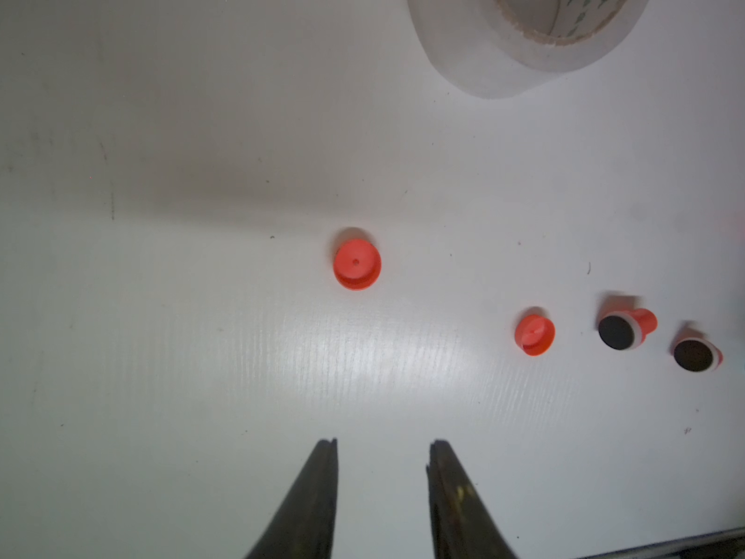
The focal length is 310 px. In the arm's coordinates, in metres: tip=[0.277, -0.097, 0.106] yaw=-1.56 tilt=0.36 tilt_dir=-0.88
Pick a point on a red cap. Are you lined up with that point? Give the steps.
Red cap: at (356, 264)
Spot straight below the gripper: (339, 331)
Gap right in the image ≈ 0.010 m
Gap up in the image ≈ 0.038 m
Image right, in the arm's axes = (cos(yaw), sin(yaw)) = (cos(-1.56), sin(-1.56)) = (0.011, -1.000)
Image up, in the arm's axes = (-sin(yaw), cos(yaw)) = (1.000, 0.011)
Move = gap right × image right + gap up × image up = 0.010 × (0.011, -1.000) + 0.038 × (1.000, 0.011) = (0.038, -0.010) m
Target = tip + move = (0.277, -0.097) + (0.038, -0.010) = (0.315, -0.107) m
Distance to move = √(0.038² + (-0.010)²) = 0.039 m
Lined up (within 0.02 m)? 0.039 ≥ 0.02, so no
